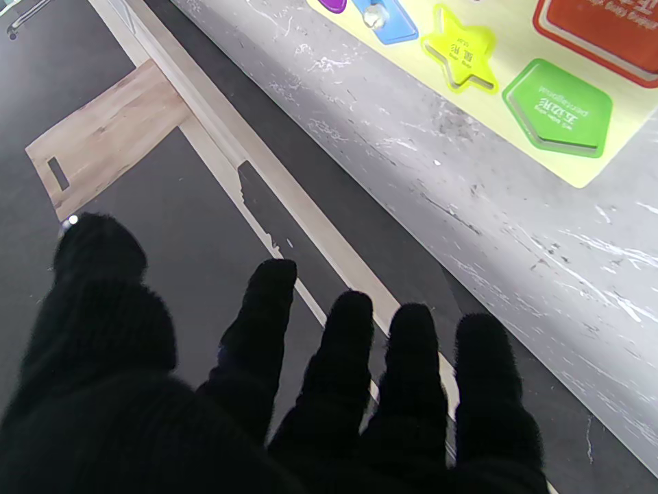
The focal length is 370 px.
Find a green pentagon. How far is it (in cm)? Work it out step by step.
Location: (559, 113)
Opposite edges: (508, 85), (606, 139)
Apparent size = sqrt((606 - 508)^2 + (139 - 85)^2) = 112 px
Actual size: about 4.6 cm
Distance from the camera = focal length * actual size / apparent size = 370 * 4.6 / 112 = 15.2 cm
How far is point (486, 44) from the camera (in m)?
0.170
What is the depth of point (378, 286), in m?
0.498
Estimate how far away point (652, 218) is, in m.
0.163
